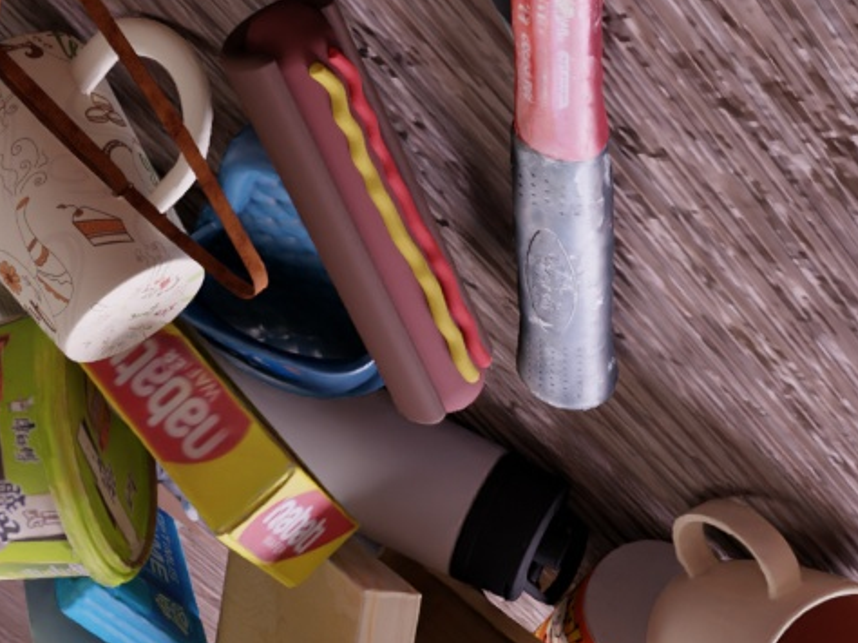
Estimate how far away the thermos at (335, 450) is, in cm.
78.3
